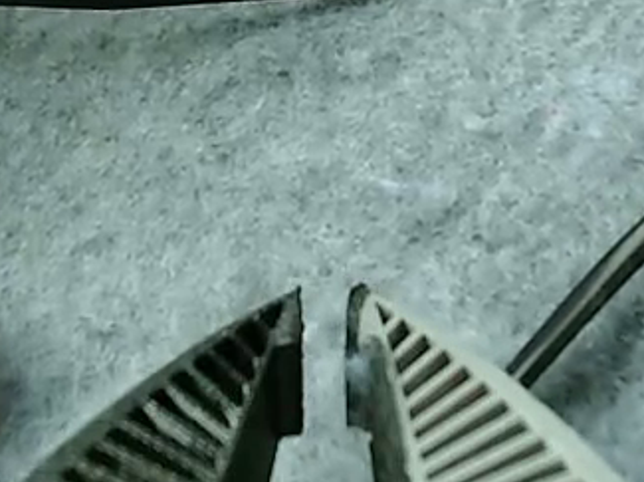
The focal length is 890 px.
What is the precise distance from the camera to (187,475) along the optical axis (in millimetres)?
95

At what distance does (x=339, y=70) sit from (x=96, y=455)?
0.11m

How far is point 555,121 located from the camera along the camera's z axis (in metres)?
0.15

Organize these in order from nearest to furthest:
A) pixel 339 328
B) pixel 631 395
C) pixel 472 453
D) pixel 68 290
pixel 472 453, pixel 631 395, pixel 339 328, pixel 68 290

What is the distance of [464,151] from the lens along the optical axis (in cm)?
15.8

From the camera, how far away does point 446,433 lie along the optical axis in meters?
0.10

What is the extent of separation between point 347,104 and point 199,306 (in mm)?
49

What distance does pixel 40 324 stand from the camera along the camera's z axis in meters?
0.17

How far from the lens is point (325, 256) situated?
156 mm

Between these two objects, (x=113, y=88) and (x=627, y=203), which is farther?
(x=113, y=88)

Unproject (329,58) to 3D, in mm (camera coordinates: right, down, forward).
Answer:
(2, -38, 184)

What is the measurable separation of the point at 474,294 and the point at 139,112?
0.296ft

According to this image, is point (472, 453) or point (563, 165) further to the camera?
point (563, 165)

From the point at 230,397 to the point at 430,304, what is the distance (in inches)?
1.83

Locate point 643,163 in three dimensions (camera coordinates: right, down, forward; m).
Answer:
(0.053, -0.013, 0.145)

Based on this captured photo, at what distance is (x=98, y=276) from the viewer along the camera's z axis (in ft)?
0.56

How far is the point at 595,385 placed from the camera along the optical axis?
0.13m

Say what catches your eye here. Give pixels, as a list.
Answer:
- black cord (605, 282)
